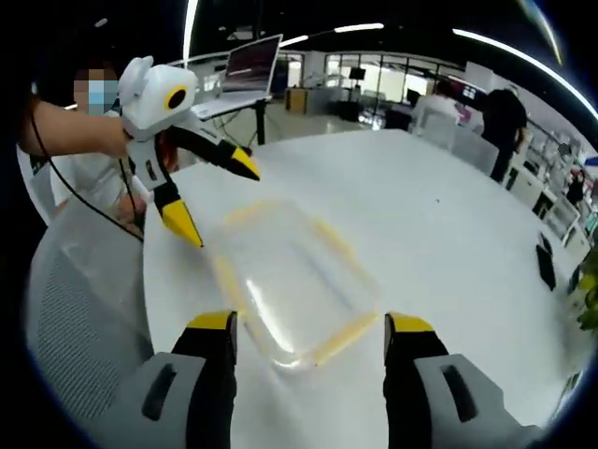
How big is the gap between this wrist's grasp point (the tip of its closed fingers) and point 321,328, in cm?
8.3

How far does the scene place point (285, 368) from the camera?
15.8 cm

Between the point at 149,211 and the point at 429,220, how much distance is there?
23.19 inches

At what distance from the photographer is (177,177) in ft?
1.459

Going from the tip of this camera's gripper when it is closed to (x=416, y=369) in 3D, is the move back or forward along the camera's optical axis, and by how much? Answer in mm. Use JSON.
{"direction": "back", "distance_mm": 81}

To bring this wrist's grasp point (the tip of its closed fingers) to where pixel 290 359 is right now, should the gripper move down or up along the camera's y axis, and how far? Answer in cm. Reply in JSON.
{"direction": "down", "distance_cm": 7.6}

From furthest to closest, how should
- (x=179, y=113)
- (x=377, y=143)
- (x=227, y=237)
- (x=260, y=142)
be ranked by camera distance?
(x=260, y=142) > (x=377, y=143) > (x=227, y=237) > (x=179, y=113)

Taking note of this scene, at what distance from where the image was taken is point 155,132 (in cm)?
14.0

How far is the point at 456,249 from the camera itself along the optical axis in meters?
0.278

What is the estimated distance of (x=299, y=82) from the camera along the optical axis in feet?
14.422

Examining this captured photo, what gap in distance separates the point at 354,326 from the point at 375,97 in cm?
534.3

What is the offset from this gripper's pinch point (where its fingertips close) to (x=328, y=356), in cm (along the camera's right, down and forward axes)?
(1.0, 7.5, 4.1)

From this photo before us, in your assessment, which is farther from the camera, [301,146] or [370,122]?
[370,122]

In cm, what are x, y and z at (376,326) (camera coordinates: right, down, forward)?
(7.7, 11.1, 19.2)

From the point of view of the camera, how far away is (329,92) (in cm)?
413.5

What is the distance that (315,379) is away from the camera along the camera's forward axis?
0.493 feet

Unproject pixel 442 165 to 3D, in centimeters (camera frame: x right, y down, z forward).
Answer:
(50.4, -23.3, 58.6)

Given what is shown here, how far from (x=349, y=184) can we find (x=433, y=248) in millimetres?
218

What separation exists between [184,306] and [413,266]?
0.314 m

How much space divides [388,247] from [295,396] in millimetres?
235

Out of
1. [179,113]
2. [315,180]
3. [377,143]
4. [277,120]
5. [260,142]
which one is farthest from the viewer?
[277,120]

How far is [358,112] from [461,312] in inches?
199.46

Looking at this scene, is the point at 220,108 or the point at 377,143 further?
the point at 377,143

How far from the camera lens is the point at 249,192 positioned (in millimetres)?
380

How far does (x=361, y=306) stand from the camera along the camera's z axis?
212 mm

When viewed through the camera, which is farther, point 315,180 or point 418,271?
point 315,180

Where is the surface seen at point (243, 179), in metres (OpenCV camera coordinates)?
(-0.144, -0.109, 0.420)
